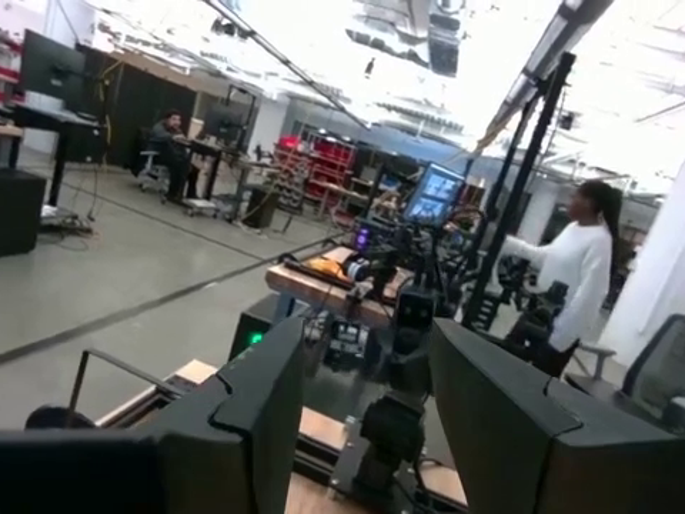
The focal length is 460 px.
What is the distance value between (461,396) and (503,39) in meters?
5.325

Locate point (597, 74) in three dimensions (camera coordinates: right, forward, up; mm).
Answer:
(2604, 4763, 1861)

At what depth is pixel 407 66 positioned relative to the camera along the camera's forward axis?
524.5cm

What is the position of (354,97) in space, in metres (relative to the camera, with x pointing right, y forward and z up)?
(0.138, 5.422, 1.859)

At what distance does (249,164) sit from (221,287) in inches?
86.09

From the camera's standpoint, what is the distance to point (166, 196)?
5803mm

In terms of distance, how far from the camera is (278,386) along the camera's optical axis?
0.238 feet

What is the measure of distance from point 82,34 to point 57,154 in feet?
5.738

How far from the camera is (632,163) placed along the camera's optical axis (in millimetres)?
4893

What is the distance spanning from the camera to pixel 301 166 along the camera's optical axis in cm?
562.0

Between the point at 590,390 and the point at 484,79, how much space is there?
148.04 inches

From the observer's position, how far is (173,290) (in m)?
3.541

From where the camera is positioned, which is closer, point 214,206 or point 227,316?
point 227,316

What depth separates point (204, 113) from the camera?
5.566 m

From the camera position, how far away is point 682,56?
12.988 feet

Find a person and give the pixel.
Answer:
(581, 271)

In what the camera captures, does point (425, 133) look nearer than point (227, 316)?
No

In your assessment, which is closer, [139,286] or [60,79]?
[139,286]
